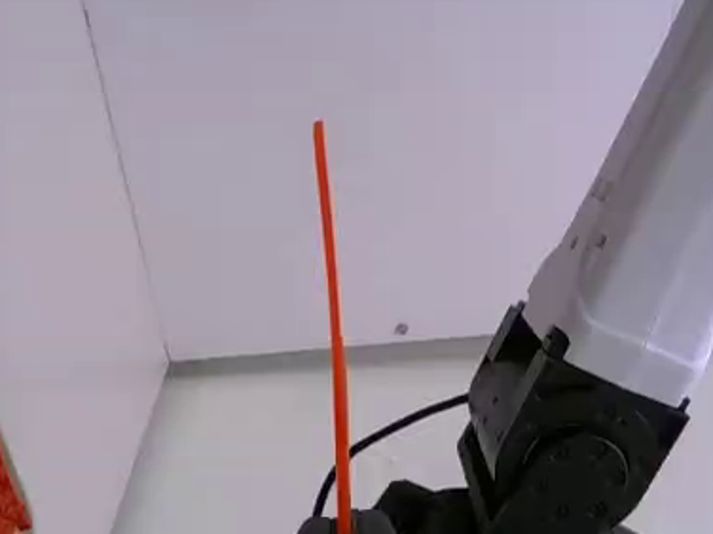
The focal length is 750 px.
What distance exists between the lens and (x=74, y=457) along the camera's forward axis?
0.636 m

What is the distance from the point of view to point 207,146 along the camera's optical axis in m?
0.818

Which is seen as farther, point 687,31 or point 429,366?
point 429,366

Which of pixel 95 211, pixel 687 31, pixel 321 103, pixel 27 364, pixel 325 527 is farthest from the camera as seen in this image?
pixel 321 103

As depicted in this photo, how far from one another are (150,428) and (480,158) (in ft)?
1.627

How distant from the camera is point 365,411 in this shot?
88.1cm

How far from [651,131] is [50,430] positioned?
51.6cm

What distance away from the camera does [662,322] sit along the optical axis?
0.833 ft

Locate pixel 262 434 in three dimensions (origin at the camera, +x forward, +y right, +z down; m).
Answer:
(0.858, -0.109, 0.194)

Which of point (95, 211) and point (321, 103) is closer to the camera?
point (95, 211)

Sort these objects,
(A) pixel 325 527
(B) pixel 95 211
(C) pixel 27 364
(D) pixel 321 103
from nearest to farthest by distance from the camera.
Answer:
1. (A) pixel 325 527
2. (C) pixel 27 364
3. (B) pixel 95 211
4. (D) pixel 321 103

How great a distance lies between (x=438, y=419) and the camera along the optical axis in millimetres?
861

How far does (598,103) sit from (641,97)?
578mm

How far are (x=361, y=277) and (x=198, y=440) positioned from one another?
0.272 m

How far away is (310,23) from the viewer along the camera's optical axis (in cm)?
76.3

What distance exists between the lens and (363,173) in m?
0.842

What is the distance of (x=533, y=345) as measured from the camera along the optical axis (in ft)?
0.935

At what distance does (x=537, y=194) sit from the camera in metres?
0.867

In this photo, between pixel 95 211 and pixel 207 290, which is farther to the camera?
pixel 207 290

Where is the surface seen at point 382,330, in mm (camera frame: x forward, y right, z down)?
(949, 32, 81)

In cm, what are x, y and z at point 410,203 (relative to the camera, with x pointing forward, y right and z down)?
(86.4, 6.2, -7.3)

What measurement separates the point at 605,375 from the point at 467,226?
634 mm

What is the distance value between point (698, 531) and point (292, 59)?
2.007 ft
